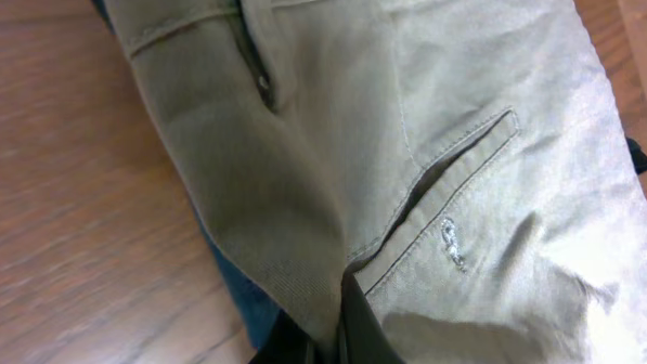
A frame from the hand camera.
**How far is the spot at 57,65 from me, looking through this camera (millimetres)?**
157 mm

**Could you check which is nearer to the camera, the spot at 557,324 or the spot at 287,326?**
The spot at 287,326

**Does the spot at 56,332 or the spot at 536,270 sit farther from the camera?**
The spot at 536,270

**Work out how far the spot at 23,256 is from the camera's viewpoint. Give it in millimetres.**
151 mm

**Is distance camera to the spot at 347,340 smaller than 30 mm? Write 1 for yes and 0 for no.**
0

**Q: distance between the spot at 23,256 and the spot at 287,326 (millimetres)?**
147 mm

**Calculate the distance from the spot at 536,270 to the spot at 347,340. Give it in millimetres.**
261 mm

